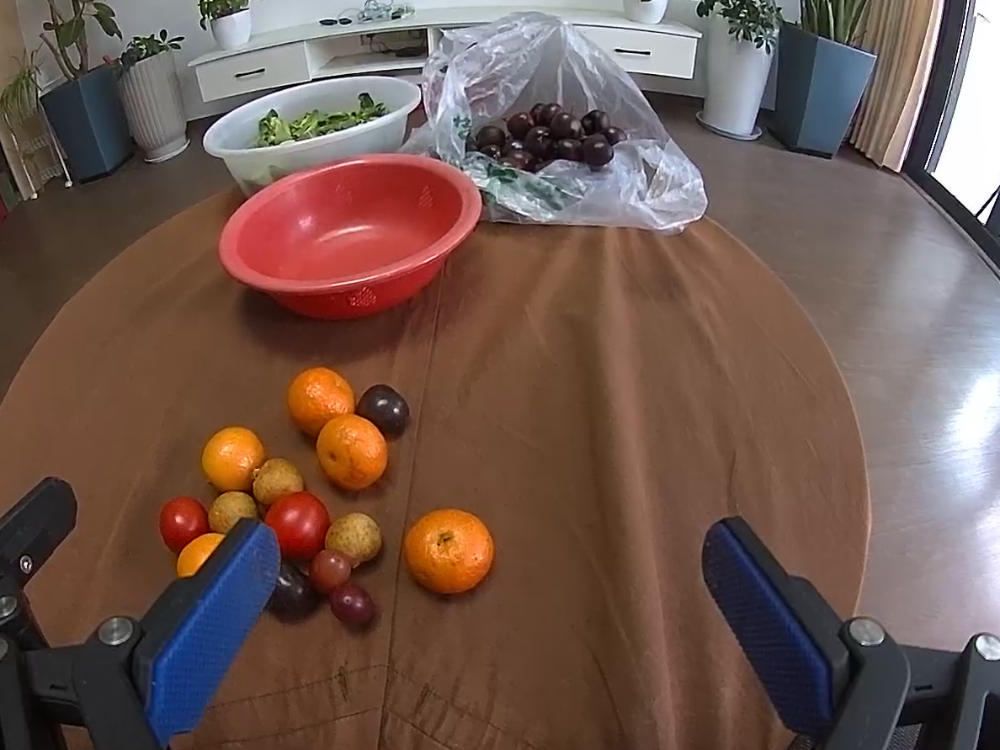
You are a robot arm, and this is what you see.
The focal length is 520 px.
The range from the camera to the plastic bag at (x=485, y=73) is forty-two centimetres.
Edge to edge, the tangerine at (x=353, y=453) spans four centimetres.
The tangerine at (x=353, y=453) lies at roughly twenty-four centimetres from the camera.
